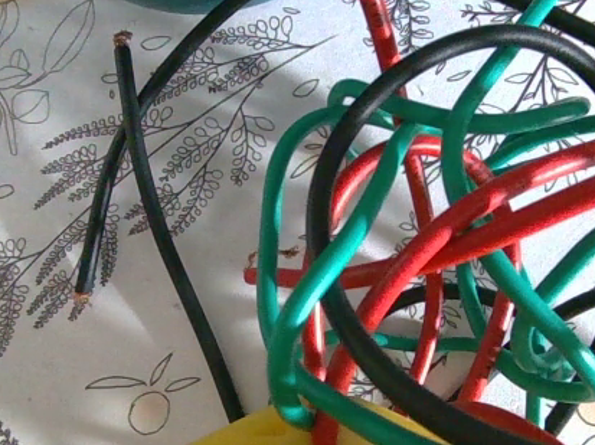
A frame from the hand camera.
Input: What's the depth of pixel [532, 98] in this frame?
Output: ~12.2cm
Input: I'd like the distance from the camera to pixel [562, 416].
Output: ~10.3cm
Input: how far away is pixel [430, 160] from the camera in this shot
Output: ~11.8cm
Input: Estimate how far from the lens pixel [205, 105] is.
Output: ~12.6cm
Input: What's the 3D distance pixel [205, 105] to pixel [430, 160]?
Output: ~5.1cm
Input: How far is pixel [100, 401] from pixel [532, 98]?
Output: ~11.1cm
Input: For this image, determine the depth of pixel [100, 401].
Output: ~11.2cm
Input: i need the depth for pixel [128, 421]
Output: ~11.1cm
